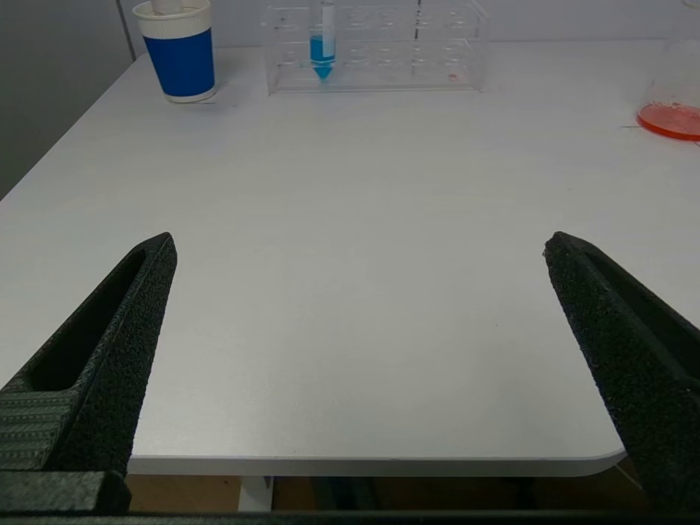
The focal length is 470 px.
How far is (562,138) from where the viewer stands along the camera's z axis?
1.438 ft

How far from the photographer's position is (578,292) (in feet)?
0.361

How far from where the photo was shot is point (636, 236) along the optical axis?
33.0 cm

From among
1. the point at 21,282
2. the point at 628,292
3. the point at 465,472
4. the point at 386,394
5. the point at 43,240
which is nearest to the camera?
the point at 628,292

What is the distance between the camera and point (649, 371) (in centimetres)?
8.4

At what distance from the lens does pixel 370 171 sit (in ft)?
1.301

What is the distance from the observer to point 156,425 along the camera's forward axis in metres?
0.224

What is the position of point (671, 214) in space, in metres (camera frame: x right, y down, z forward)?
(0.231, -0.035, 0.349)

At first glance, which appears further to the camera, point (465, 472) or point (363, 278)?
point (363, 278)

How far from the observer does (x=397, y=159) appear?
41.1cm

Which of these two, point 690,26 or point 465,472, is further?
point 690,26

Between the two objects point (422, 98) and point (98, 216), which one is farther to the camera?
point (422, 98)

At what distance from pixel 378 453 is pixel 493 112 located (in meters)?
0.381

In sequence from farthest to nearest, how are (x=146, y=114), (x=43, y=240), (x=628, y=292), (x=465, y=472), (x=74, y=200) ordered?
(x=146, y=114) → (x=74, y=200) → (x=43, y=240) → (x=465, y=472) → (x=628, y=292)

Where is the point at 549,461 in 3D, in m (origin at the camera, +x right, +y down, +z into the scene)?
(0.089, 0.089, 0.215)

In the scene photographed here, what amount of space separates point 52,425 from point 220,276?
0.239 metres

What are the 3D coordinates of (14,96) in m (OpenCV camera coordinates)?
(-0.551, -0.272, 0.733)

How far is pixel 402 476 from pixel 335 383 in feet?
0.176

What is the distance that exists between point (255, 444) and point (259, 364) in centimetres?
4.5

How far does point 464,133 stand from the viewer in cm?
44.8

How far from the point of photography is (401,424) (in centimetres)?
22.6

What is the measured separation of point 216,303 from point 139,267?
186 millimetres

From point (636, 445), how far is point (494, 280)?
0.215 m
